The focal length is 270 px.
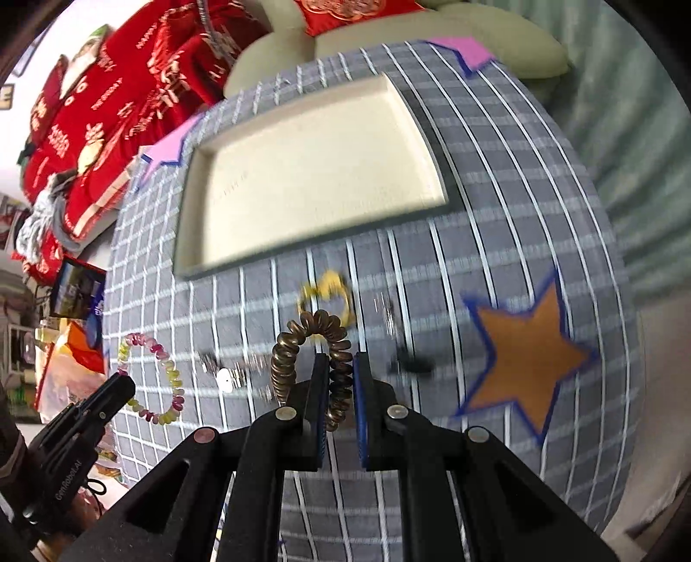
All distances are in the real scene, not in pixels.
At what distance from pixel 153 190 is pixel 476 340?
51.8 centimetres

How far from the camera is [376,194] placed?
0.764 ft

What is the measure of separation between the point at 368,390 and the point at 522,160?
27.6cm

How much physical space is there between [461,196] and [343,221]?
0.370 feet

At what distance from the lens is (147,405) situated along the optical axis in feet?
0.881

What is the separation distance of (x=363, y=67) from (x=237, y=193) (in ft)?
0.880

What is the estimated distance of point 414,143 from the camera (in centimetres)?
23.5

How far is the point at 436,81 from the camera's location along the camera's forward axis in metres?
0.251

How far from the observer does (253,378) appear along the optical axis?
232 mm

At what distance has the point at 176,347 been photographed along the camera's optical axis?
0.877ft

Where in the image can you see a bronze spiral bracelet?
(311, 359)

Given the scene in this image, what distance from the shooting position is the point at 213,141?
311mm

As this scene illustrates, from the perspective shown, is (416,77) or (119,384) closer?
(119,384)

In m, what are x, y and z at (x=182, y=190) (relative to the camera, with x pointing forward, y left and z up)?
(0.276, 0.197, 0.132)

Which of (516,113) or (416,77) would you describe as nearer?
(516,113)

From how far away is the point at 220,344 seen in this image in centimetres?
25.0

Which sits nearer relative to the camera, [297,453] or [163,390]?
[297,453]

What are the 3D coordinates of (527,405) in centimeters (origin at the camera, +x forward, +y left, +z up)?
(16.3, -15.4, -9.0)
